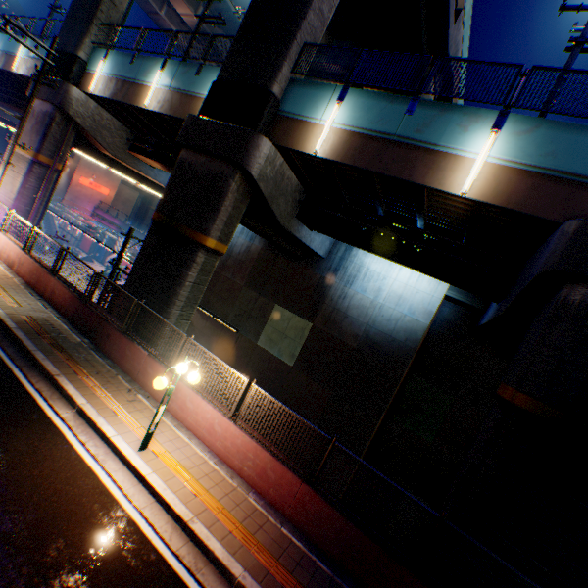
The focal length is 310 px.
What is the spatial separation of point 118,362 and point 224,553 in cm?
692

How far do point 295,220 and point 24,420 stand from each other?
1201 centimetres

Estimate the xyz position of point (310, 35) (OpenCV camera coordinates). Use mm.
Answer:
(616, -9671, 11939)

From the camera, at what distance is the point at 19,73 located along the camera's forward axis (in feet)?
72.0

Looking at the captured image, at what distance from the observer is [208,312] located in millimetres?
20985

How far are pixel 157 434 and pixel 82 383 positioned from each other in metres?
2.65

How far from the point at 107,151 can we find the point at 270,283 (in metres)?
13.3

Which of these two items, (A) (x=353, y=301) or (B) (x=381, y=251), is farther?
(A) (x=353, y=301)

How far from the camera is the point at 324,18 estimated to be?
479 inches

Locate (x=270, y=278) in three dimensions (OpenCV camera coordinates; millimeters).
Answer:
(-1554, -1018, 21433)

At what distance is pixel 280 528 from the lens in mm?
6937

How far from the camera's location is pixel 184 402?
8988mm

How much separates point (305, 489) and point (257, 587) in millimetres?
2047

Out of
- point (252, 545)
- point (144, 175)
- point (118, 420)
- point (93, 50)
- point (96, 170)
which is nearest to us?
point (252, 545)

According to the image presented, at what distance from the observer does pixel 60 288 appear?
1232 centimetres

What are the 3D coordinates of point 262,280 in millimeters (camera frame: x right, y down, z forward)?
(-2182, -895, 21709)

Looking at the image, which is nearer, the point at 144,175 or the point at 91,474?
the point at 91,474

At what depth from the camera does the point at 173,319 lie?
40.6ft

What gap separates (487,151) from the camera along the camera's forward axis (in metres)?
8.71

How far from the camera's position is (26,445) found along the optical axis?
6.39 metres

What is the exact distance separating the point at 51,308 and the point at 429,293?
1743cm

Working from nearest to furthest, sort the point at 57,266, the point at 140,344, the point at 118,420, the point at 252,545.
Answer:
the point at 252,545 → the point at 118,420 → the point at 140,344 → the point at 57,266

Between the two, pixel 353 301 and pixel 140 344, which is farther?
pixel 353 301
